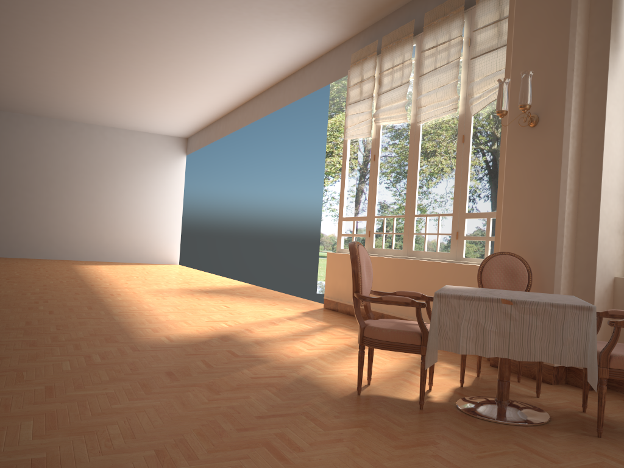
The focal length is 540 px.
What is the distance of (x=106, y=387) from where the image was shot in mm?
3087

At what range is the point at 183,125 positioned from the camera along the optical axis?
15175 millimetres

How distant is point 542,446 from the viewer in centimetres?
258

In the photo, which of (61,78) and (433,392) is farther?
(61,78)

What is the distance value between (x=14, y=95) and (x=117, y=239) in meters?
4.92

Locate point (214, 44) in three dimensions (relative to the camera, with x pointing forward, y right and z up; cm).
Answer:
(869, -157, 315)

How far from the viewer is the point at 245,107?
40.0ft

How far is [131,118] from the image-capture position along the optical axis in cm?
1466

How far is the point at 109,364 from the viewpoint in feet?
11.9

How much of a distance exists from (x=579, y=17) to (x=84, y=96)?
11.4m

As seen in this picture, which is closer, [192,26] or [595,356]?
[595,356]

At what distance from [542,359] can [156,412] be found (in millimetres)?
1945

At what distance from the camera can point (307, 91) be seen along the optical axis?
9279 millimetres

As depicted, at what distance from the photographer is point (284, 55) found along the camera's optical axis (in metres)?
8.98

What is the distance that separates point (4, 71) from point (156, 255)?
7.08m

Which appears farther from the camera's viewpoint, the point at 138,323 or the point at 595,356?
the point at 138,323

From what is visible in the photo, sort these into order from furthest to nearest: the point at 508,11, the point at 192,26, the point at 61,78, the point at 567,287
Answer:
the point at 61,78
the point at 192,26
the point at 508,11
the point at 567,287

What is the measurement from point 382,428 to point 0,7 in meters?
8.18

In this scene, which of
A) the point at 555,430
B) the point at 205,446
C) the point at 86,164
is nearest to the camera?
the point at 205,446

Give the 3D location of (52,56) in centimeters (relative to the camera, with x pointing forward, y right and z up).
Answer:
(984, -472, 334)

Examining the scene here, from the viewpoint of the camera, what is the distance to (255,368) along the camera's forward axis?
12.3ft

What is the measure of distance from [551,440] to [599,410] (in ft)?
1.06

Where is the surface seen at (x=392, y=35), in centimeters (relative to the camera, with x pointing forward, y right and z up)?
(681, 101, 259)
